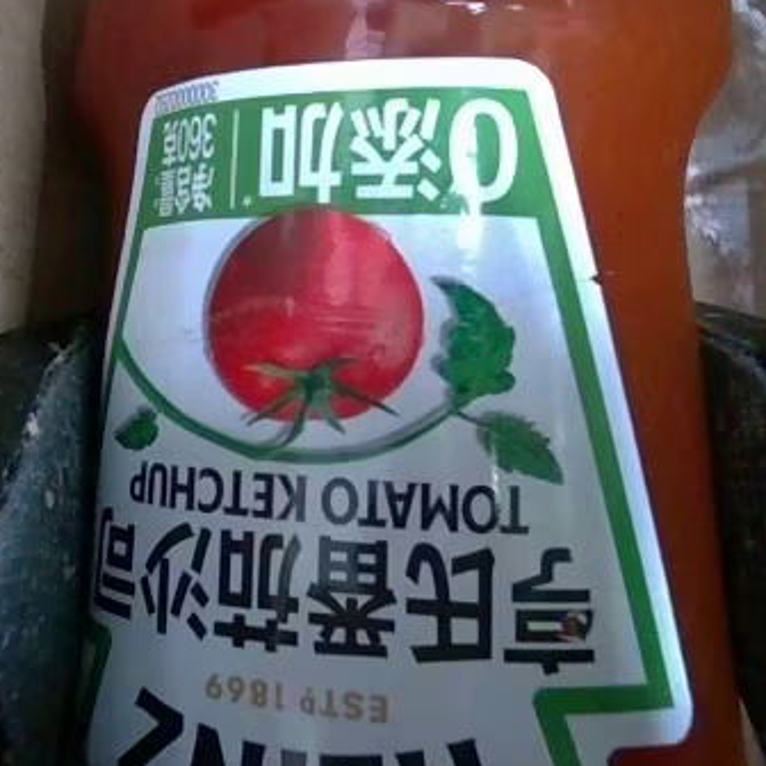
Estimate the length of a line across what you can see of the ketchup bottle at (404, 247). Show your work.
Physical span ≈ 4.8 cm
Endpoints: (120, 249), (685, 247)
Span in the image = √((685 - 120)² + (249 - 247)²) = 565 px
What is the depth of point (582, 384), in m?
0.067
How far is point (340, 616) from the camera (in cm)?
6.5
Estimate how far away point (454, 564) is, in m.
0.065
